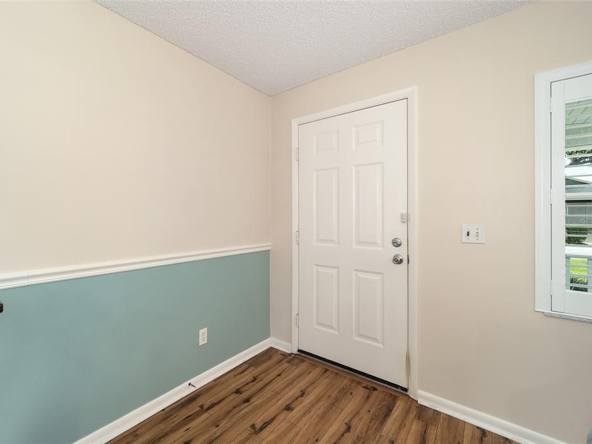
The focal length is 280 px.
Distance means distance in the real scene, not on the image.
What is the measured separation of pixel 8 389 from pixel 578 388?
276 centimetres

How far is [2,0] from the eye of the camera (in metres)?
1.18

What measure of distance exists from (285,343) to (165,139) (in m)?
1.99

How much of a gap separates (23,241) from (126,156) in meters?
0.66

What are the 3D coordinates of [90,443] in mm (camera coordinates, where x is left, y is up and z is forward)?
(1110, -1193, 1445)

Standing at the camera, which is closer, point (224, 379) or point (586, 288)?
point (586, 288)

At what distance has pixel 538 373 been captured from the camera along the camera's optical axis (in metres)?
1.58

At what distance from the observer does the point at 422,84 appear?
1904 millimetres

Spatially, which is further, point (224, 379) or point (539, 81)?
point (224, 379)

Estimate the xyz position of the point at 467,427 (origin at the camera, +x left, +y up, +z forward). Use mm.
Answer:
(-1013, -1218, 1697)

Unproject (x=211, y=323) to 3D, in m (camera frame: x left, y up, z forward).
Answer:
(0.65, -0.78, 2.10)

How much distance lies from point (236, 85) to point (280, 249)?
1488 millimetres

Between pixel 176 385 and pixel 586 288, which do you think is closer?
pixel 586 288

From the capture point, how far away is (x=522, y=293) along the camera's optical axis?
5.33ft

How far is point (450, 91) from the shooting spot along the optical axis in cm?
181

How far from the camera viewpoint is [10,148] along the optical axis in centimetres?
122

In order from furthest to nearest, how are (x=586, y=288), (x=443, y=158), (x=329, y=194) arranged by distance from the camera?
(x=329, y=194)
(x=443, y=158)
(x=586, y=288)

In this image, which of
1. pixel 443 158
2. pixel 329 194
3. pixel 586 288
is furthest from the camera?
pixel 329 194

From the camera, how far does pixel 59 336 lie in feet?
4.42

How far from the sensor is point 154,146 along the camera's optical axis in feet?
5.72

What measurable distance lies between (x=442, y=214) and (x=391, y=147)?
0.58m

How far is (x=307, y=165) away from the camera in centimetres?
242

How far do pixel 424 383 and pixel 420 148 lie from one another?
1575 millimetres
